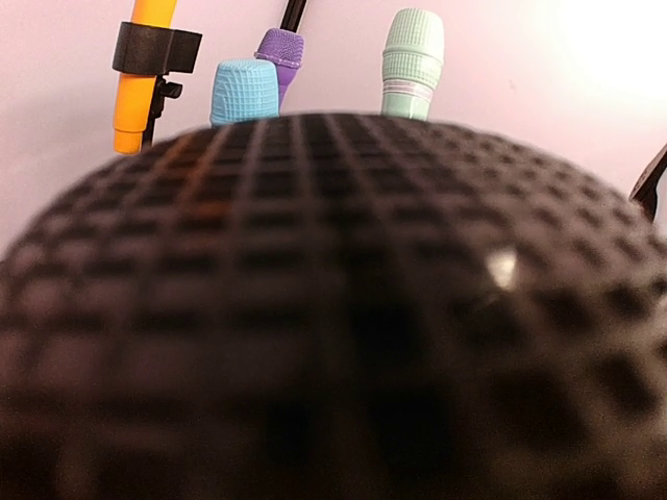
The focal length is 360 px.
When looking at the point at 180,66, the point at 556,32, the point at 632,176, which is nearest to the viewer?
the point at 180,66

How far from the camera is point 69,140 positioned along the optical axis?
16.07 inches

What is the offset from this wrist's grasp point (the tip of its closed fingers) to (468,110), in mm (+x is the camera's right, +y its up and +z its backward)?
(290, 340, -557)

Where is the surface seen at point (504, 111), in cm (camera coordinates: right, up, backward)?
(36.0, 27.9, -61.5)

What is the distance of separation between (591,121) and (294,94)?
66.8 cm

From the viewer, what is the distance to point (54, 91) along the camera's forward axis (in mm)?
344

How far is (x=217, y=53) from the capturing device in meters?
0.59

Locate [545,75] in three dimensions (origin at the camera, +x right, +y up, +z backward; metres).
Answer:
(0.429, 0.342, -0.544)

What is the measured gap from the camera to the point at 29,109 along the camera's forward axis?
32.3 centimetres

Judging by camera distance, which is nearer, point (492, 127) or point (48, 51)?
point (48, 51)

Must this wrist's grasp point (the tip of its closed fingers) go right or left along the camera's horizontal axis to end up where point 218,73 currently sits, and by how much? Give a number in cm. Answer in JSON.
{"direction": "left", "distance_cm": 6.7}

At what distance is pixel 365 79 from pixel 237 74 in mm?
610

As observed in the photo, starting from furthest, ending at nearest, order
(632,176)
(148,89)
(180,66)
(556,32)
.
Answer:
(632,176) > (556,32) > (180,66) > (148,89)

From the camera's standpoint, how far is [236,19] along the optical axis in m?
0.58

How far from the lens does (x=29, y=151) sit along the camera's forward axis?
0.35 metres

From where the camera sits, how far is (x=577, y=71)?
509 millimetres

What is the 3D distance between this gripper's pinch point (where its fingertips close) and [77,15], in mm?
521

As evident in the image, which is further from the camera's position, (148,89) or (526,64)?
(526,64)

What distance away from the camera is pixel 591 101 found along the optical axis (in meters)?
0.52

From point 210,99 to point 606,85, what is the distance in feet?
2.61

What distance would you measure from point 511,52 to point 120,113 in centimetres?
67.3

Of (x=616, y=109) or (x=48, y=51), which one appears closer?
(x=48, y=51)

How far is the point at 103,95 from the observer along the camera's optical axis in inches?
16.71

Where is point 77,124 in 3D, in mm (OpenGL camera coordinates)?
(-357, 184, -409)

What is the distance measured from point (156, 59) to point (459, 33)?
0.60 meters

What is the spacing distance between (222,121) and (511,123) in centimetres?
62.7
